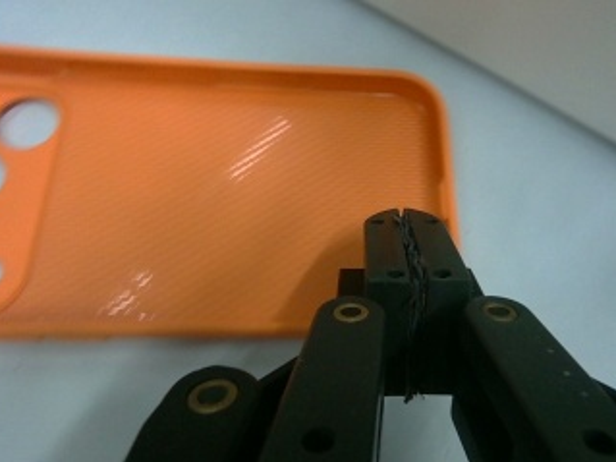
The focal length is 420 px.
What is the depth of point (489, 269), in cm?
11.7
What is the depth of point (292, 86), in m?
0.129
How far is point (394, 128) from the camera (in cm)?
12.8
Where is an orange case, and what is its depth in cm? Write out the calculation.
Pixel: (168, 225)
Endpoints: (2, 189), (452, 189)
Apparent size = 452 − 2 = 450 px
Real size ≈ 12.3 cm
Depth = focal length × real size / apparent size = 420 × 12.3 / 450 = 11.5 cm
